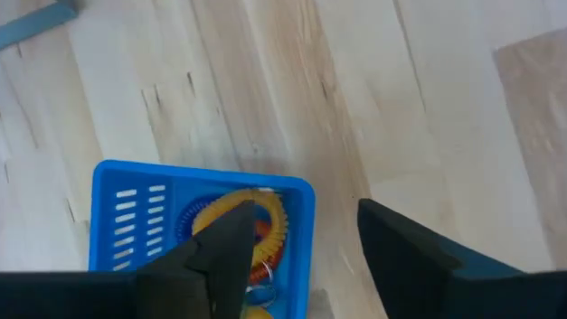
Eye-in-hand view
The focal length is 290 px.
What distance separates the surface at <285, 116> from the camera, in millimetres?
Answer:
188 mm
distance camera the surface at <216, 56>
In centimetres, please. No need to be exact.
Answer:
19 cm
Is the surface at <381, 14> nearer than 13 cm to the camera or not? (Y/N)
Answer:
N
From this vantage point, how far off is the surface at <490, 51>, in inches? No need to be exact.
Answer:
7 in
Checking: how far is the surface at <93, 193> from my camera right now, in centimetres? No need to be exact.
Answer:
15 cm
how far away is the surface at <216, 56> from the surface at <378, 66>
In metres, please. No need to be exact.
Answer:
0.10 m
